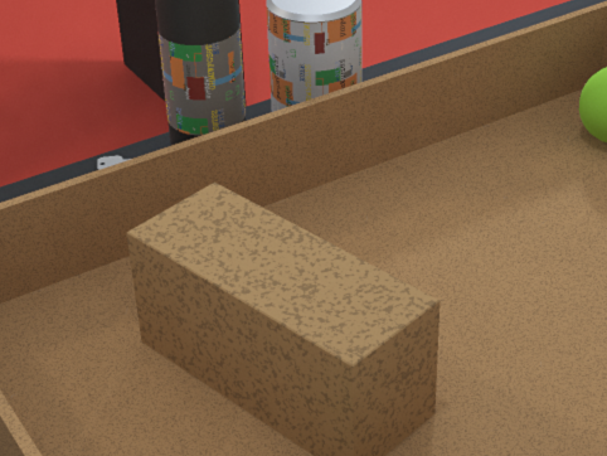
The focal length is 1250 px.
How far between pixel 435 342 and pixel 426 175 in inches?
10.63

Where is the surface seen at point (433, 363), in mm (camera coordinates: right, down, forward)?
(75, 78, 719)

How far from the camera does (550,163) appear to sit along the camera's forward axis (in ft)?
3.172

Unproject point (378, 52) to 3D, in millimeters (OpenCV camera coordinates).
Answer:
(174, -407, 2904)

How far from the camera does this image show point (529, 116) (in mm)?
1025

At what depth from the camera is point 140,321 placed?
0.796 meters

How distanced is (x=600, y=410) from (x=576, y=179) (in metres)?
0.251

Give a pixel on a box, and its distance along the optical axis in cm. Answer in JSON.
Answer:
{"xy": [287, 326], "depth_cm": 68.0}

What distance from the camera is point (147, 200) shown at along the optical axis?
0.870 meters

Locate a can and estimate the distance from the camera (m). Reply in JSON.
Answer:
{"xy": [312, 39], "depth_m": 0.951}

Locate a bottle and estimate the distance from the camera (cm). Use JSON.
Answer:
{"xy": [197, 19], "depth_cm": 88.9}

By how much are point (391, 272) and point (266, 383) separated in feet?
0.562

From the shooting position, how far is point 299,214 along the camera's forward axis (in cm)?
92.0

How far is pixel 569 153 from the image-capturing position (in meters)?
0.978

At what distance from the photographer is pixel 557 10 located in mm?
1188

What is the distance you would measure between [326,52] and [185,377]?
304 millimetres

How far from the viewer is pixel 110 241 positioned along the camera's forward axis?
869 mm
